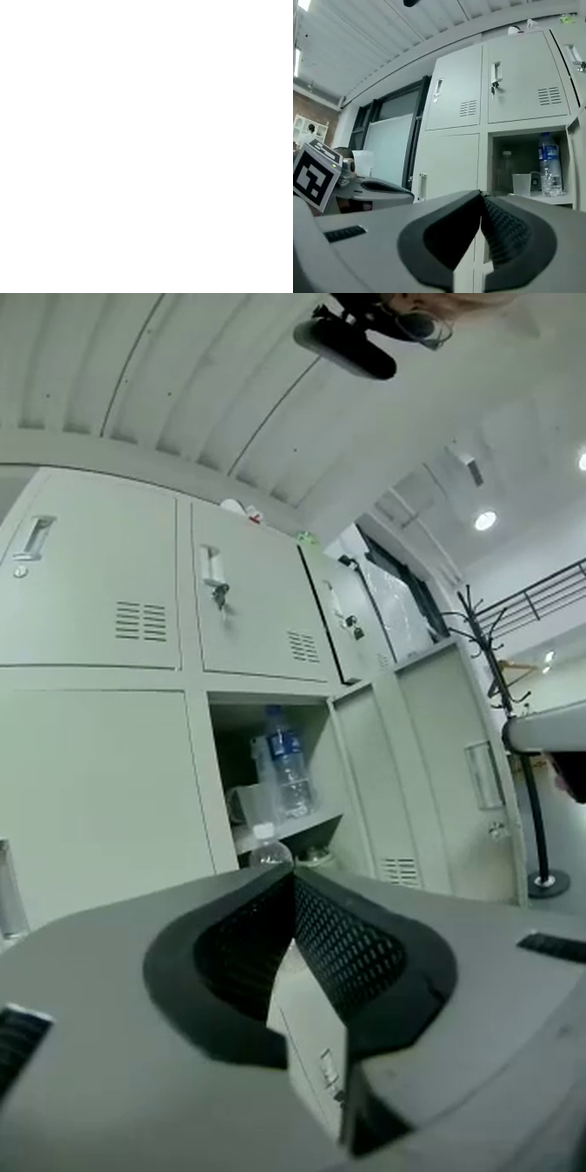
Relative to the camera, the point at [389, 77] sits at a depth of two hundred twelve centimetres.
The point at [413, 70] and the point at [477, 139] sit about one hundred ninety centimetres from each other.
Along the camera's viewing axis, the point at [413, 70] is one hundred eighty-six centimetres out.
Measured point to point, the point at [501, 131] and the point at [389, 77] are two hundred thirty-four centimetres apart.
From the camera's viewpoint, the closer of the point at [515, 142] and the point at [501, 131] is the point at [501, 131].
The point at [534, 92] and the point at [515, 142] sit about twenty-seven centimetres from each other.
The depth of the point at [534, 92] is thirty-one centimetres.
